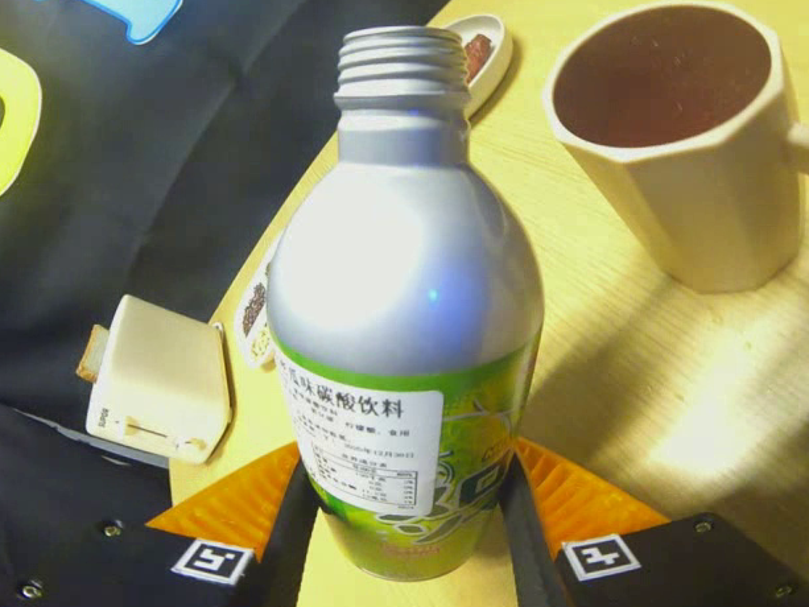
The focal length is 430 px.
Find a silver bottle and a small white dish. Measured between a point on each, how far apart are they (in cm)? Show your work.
Silver bottle: pixel (405, 292), depth ~ 7.4 cm
Small white dish: pixel (477, 24), depth ~ 40.4 cm
Difference across the image ~ 33.2 cm
Depth difference = 40.4 - 7.4 = 33.0 cm
Distance = sqrt(difference across the image**2 + depth difference**2) = sqrt(33.2**2 + 33.0**2) = 46.8 cm
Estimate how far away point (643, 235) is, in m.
0.152
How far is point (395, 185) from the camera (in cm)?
8.0
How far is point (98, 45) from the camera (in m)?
0.404
